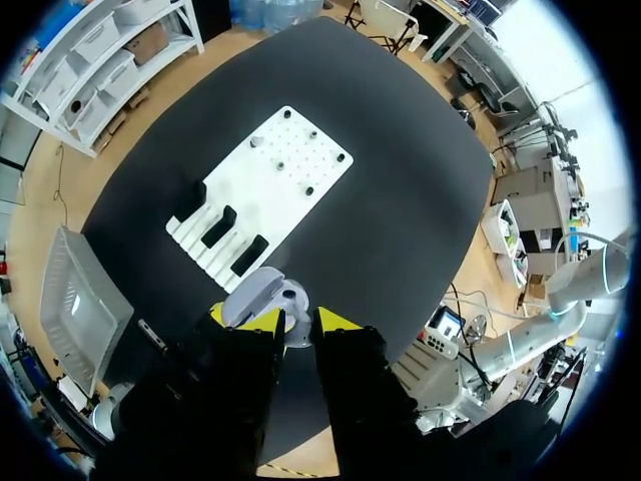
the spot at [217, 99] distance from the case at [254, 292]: 37.5cm
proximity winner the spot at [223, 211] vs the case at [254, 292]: the case at [254, 292]
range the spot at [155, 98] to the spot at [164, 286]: 150.1cm
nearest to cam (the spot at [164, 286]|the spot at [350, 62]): the spot at [164, 286]
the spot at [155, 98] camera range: 97.1cm
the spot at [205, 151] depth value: 30.8cm
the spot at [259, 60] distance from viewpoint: 33.0cm
